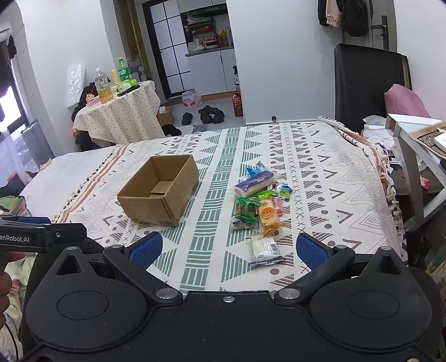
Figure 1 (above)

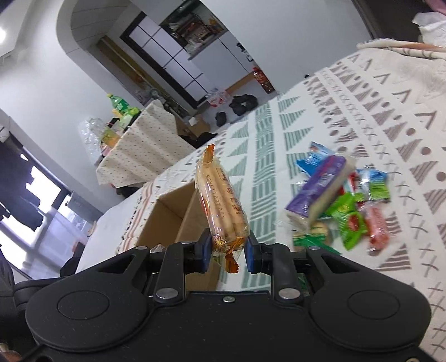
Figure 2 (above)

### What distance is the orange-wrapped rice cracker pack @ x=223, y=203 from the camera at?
~127 mm

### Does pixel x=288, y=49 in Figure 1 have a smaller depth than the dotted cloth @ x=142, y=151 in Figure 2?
Nope

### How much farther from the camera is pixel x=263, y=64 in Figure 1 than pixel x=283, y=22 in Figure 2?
426 mm

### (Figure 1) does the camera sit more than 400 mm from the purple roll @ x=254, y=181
Yep

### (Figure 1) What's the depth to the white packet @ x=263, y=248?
~389 mm

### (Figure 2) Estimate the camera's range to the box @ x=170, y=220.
~449 mm

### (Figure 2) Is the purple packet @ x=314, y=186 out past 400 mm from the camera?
Nope

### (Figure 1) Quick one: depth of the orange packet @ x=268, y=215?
~427 mm

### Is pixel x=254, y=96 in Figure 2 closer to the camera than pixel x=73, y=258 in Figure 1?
Nope

